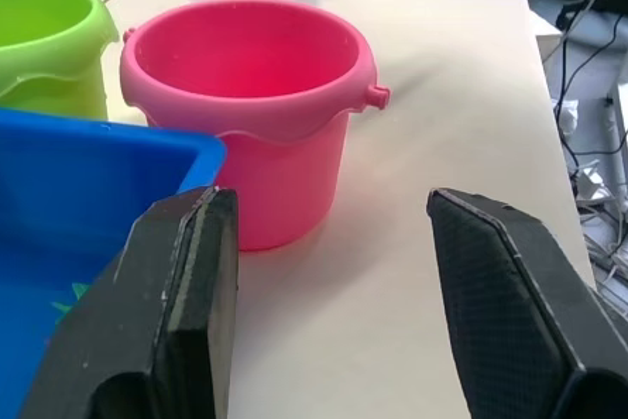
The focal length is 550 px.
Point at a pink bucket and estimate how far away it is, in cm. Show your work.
Pixel: (267, 75)
Endpoints: (193, 4), (335, 185)
Size in pixels = √((335 − 193)² + (185 − 4)²) = 230 px
Real size ≈ 11.9 cm
Distance = focal length × real size ÷ size in pixels = 550 × 11.9 ÷ 230 = 28.5 cm
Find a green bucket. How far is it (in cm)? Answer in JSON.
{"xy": [31, 44], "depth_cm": 24.1}
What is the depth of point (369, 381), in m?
0.225
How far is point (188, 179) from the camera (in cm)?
19.6
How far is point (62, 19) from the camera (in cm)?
31.1
